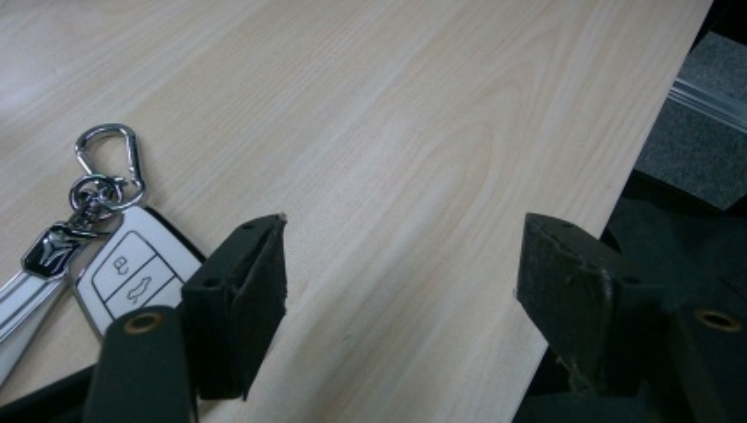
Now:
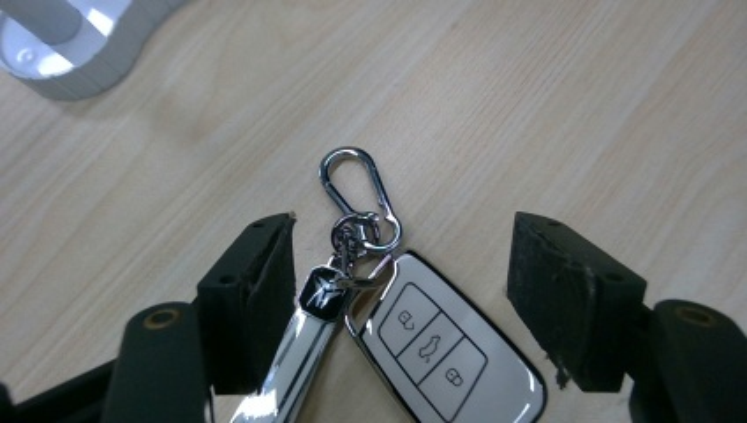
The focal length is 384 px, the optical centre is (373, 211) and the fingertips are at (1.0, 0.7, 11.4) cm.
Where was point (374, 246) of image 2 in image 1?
[114, 204]
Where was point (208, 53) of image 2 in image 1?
out of view
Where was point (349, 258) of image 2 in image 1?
[87, 217]
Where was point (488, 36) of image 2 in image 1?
[265, 37]
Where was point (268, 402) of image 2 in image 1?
out of view
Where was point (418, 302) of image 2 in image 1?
[136, 247]
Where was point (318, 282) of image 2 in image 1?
[47, 241]
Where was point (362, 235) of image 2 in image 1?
[104, 196]
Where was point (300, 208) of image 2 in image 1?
[55, 179]
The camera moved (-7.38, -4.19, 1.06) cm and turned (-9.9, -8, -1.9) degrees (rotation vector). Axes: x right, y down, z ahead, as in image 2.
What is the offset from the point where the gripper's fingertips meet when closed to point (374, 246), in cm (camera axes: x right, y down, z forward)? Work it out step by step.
Same point in image 1: (114, 204)
Lens distortion: small
Without the rotation = (114, 204) rotated by (9.9, 8, 1.9) degrees = (183, 133)
Disparity in x = 183 − 374 = -191 px
Pixels from centre = 183 − 373 = -190 px
Depth = (focal length × move right − pixels from centre × move ahead) / disparity = (384 × (-7.38) − (-190) × 1.06) / (-191) = (-2833.92 − (-201.4)) / (-191) = -2632.52 / (-191) = 13.8 cm
Right of the camera = (x − centre x) × depth / focal length = (374 − 373) × 13.8 / 384 = 0.0 cm
Down from the camera = (y − centre y) × depth / focal length = (246 − 211) × 13.8 / 384 = 1.3 cm
Offset = (right, down, depth) − fingertips = (0.0, 1.3, 13.8) − (1.0, 0.7, 11.4) = (-1.0, 0.6, 2.4) cm
Between the fingers? no
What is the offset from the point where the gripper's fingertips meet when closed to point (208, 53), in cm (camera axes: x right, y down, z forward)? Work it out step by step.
Same point in image 1: out of view, so can't triangulate
Depth ≈ 17.3 cm
Right of the camera = (x − centre x) × depth / focal length = (208 − 373) × 17.3 / 384 = -7.4 cm
Down from the camera = (y − centre y) × depth / focal length = (53 − 211) × 17.3 / 384 = -7.1 cm
Offset = (right, down, depth) − fingertips = (-7.4, -7.1, 17.3) − (1.0, 0.7, 11.4) = (-8.4, -7.8, 5.9) cm
Between the fingers? no
